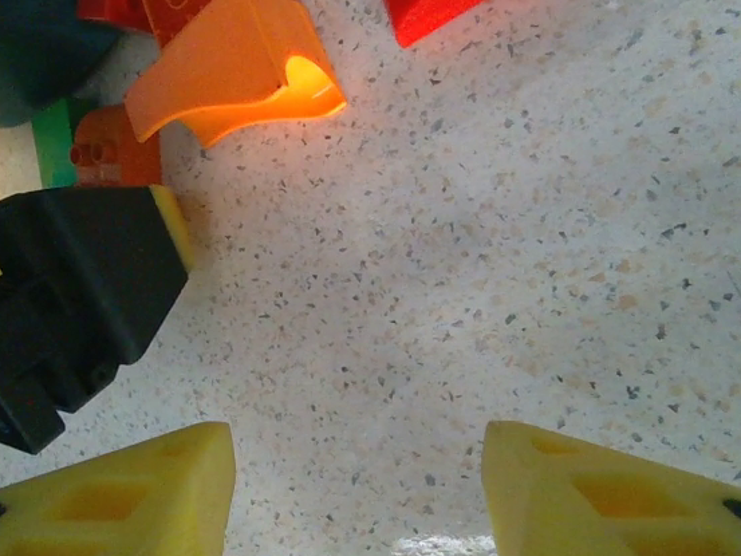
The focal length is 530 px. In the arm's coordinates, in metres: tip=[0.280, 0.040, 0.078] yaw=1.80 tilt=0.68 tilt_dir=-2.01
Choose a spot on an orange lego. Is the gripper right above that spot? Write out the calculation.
Orange lego: pixel (247, 64)
Spot straight below the gripper: (484, 359)
Error right in the picture ≈ -0.058 m
Error up in the picture ≈ 0.084 m
Picture right, in the arm's axes = (cos(yaw), sin(yaw)) = (cos(1.80), sin(1.80)) = (-0.227, 0.974)
Picture up, in the arm's axes = (-sin(yaw), cos(yaw)) = (-0.974, -0.227)
Move = error right × picture right + error up × picture up = -0.058 × (-0.227, 0.974) + 0.084 × (-0.974, -0.227) = (-0.069, -0.076) m
Target = tip + move = (0.280, 0.040) + (-0.069, -0.076) = (0.211, -0.036) m
Distance to move = √((-0.069)² + (-0.076)²) = 0.103 m
Lined up (within 0.02 m)? 0.103 ≥ 0.02, so no
